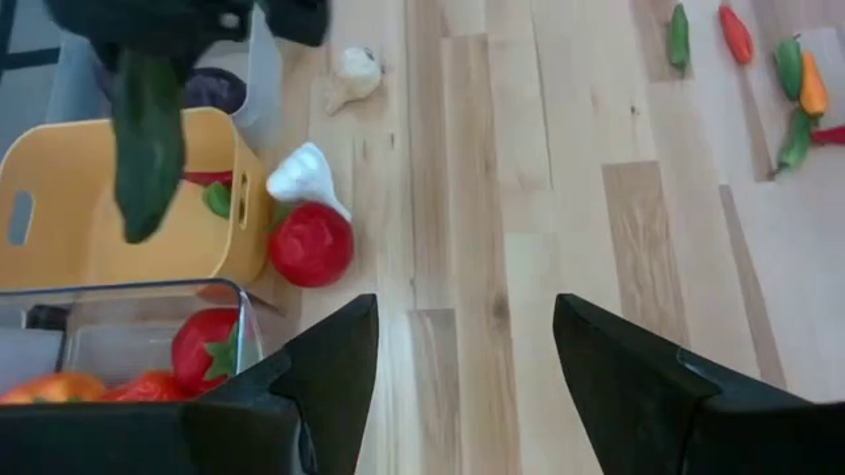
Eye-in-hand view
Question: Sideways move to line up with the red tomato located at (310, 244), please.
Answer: Around 9.7 centimetres left.

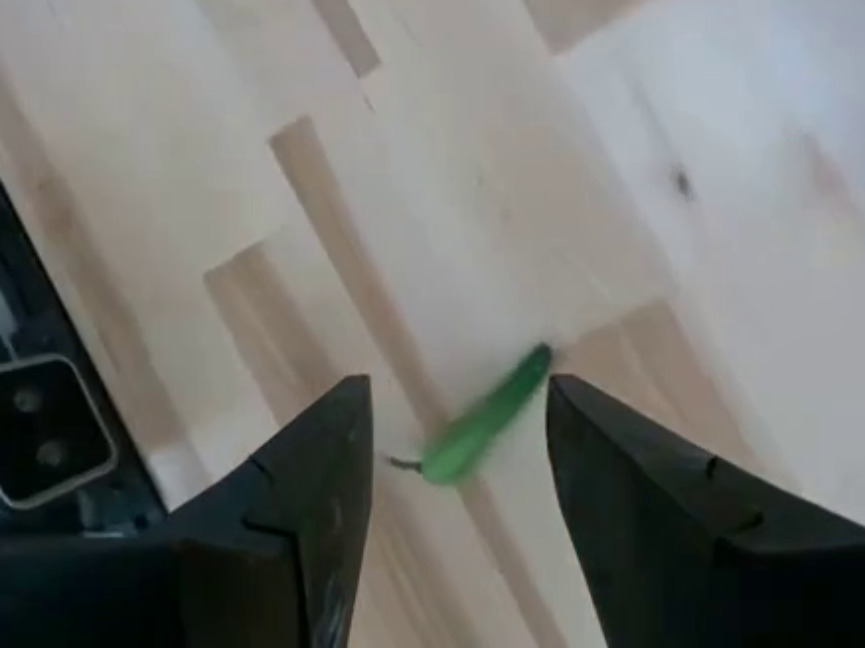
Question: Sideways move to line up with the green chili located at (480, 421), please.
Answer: Around 1.3 centimetres right.

